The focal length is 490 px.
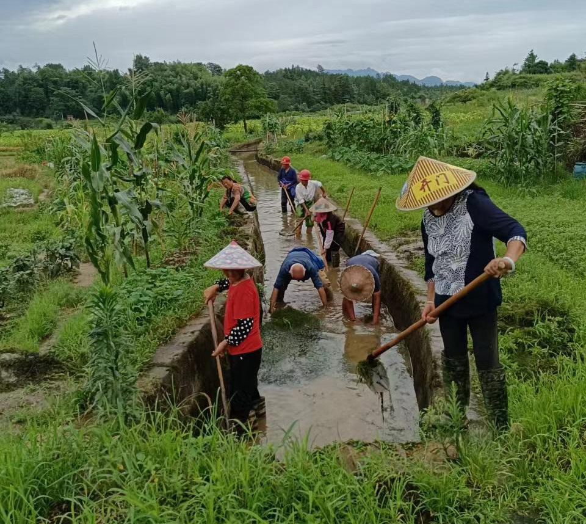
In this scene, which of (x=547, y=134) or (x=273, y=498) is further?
(x=547, y=134)

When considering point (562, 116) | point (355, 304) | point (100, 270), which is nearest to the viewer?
point (100, 270)

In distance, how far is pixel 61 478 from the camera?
2.26 metres

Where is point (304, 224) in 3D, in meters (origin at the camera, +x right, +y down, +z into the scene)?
(0.25, -0.79, 10.35)

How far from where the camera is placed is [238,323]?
379 centimetres

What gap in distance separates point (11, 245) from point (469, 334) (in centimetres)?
658

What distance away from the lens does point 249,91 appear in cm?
3456

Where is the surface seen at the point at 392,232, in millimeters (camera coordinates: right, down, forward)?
(1534, -455, 7582)

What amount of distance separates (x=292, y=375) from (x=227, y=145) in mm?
24765

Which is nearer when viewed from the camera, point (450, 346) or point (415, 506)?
point (415, 506)

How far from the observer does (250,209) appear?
9.21 meters

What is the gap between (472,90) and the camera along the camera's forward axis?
30.2 metres

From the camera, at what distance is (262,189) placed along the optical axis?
637 inches

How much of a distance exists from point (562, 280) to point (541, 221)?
2200mm

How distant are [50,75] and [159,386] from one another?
21.1 ft

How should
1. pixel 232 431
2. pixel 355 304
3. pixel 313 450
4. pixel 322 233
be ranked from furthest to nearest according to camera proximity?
pixel 322 233
pixel 355 304
pixel 232 431
pixel 313 450

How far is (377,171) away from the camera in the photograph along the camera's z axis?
13.7 meters

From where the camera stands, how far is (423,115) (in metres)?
17.2

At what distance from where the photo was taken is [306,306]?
6.41 metres

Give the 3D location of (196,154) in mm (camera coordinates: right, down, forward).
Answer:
(-1355, -1501, 6910)

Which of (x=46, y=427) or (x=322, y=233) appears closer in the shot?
(x=46, y=427)

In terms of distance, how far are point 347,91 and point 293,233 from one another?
59.7 metres

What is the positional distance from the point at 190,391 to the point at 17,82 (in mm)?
65733
